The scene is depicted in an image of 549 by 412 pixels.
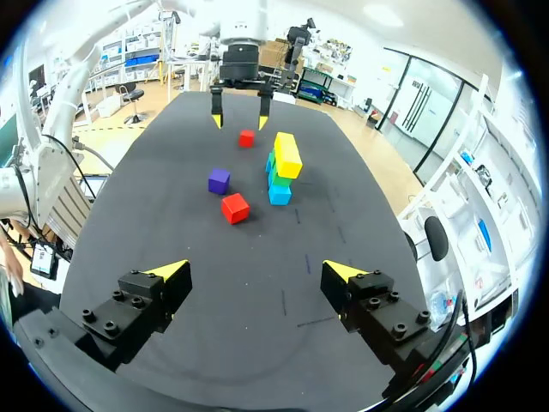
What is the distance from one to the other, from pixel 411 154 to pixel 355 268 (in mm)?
4045

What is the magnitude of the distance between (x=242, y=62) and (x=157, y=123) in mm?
319

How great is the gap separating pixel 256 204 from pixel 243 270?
4.75 inches

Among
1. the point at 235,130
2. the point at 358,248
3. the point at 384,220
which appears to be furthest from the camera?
the point at 235,130

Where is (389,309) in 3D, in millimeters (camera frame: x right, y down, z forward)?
(50, 44, 49)

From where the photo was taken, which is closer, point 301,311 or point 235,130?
point 301,311

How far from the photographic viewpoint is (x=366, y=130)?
10.549 ft

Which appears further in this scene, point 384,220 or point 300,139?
point 300,139

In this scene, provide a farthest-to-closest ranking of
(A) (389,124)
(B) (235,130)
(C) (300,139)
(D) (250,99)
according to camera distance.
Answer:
(A) (389,124) → (D) (250,99) → (C) (300,139) → (B) (235,130)

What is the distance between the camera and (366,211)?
36.5cm

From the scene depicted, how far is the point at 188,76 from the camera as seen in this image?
226.8cm

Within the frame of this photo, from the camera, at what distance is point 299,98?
3553 mm

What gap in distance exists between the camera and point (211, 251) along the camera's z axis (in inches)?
9.40

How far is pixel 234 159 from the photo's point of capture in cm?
38.3

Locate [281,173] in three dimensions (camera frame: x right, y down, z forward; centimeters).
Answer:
(2.8, -4.0, 27.6)

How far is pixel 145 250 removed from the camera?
0.698 feet

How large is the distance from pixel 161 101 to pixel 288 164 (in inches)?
125.30

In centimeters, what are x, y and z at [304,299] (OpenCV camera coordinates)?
(5.6, 13.7, 21.8)

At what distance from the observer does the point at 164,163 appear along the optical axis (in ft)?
1.085

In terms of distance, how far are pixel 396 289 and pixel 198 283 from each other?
344 millimetres

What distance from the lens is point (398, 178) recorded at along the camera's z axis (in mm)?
2201

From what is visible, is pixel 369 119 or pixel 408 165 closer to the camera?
pixel 408 165

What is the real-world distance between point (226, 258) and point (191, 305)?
0.081m
